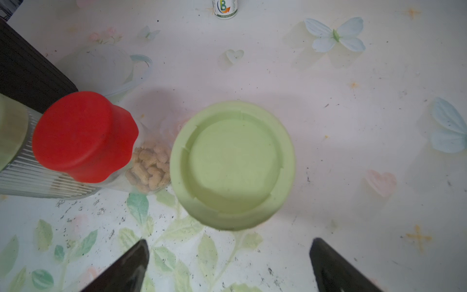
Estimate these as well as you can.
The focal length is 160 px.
Quick one: fingertip distance to the red lid? Tell me briefly.
approx 0.129 m
